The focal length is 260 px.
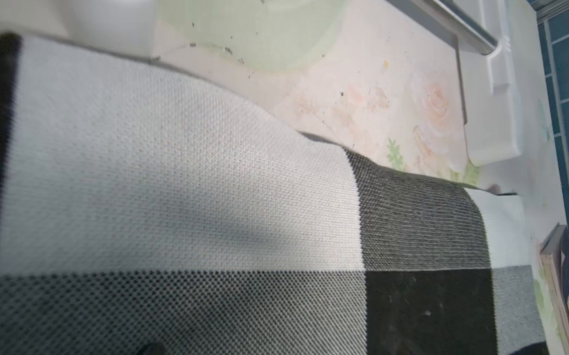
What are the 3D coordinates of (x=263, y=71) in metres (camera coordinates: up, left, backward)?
(0.063, 0.014, -0.174)

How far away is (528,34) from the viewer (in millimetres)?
540

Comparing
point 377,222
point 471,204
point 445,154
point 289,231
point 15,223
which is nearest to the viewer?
point 15,223

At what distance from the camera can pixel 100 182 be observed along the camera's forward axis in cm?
9.0

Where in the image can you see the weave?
(174, 188)

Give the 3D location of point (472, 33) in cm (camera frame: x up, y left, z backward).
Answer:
(13.3, -18.7, -27.9)

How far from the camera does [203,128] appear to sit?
0.114 metres

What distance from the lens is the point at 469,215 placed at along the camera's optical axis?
0.243m

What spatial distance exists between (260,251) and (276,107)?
0.302 feet

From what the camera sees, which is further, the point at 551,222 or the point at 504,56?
the point at 551,222

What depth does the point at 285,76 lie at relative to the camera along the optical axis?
183 millimetres

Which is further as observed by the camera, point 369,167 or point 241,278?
point 369,167

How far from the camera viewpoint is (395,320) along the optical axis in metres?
0.162

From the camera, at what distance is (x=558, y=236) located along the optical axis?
44.1 cm

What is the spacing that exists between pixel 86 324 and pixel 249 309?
0.199 feet

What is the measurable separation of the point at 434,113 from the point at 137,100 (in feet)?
0.942

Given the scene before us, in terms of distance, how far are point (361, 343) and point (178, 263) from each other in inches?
4.39

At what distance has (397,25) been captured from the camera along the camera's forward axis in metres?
0.275
